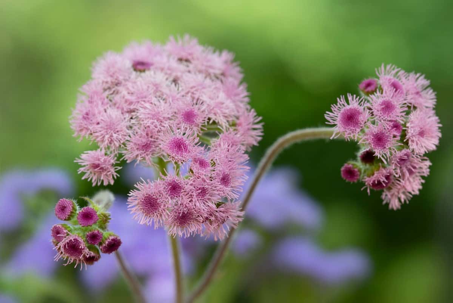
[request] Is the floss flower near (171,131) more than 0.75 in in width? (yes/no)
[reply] Yes
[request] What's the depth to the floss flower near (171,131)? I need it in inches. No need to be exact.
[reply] Close to 6 in.
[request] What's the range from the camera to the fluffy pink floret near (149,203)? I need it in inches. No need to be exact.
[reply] 6 in, roughly.
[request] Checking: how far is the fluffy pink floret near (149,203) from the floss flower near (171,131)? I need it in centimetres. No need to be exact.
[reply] My estimate is 2 cm.
